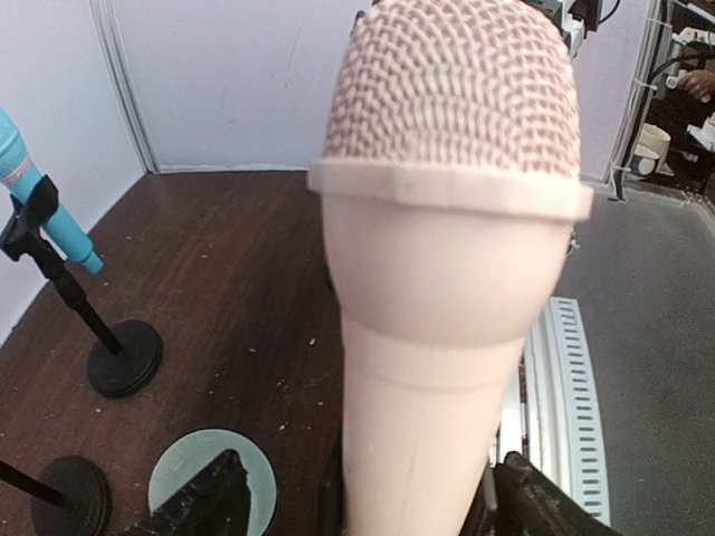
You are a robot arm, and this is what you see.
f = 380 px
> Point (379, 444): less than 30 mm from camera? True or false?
false
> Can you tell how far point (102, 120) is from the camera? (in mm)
Around 610 mm.
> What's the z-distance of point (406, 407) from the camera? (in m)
0.064 m or so.
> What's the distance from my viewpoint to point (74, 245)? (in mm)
Somewhere near 311 mm.
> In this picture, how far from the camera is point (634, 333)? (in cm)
38.2 cm from the camera.
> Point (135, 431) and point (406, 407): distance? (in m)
About 0.392 m, straight-line.
